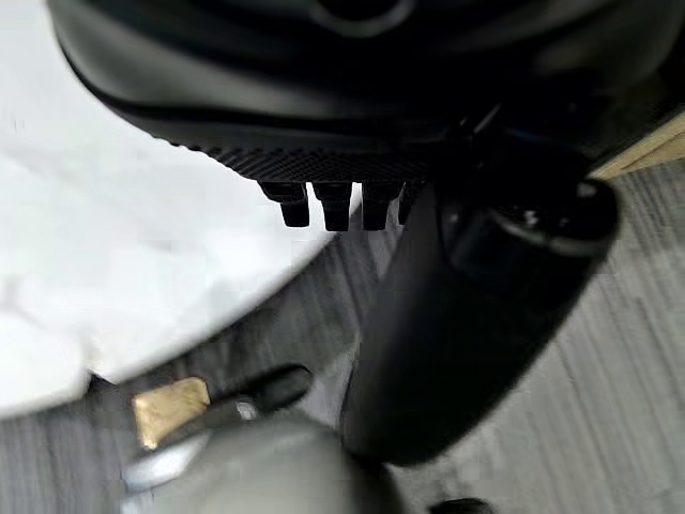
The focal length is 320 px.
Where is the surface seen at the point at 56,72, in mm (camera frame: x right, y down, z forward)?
(-287, -187, 303)

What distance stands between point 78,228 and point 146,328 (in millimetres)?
106

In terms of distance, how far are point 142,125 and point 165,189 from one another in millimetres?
267

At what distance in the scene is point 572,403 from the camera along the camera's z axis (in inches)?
24.94

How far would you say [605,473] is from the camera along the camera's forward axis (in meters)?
0.610

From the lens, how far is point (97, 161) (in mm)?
287

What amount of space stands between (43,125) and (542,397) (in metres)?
0.816

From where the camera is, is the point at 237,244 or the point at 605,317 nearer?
the point at 237,244

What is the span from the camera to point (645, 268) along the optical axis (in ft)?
2.356

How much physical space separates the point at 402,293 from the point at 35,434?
2.576 ft

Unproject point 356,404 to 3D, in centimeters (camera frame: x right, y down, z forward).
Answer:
(-0.1, 3.6, 8.7)

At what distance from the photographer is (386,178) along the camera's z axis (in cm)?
7.9

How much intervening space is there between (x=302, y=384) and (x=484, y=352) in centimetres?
59.6

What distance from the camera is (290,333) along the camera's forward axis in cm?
62.6

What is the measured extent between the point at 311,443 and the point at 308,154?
0.334ft

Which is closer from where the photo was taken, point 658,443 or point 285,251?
point 285,251

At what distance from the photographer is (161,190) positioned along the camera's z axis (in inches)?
11.23

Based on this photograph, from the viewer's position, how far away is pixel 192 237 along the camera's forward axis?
0.911 ft

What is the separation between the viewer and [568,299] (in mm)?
52

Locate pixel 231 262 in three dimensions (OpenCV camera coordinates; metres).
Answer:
(-0.108, -0.005, 0.275)

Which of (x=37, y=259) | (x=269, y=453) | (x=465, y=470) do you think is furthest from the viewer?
(x=465, y=470)

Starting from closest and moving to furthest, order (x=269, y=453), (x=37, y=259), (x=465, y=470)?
(x=269, y=453)
(x=37, y=259)
(x=465, y=470)

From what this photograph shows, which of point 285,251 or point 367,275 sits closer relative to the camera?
point 285,251
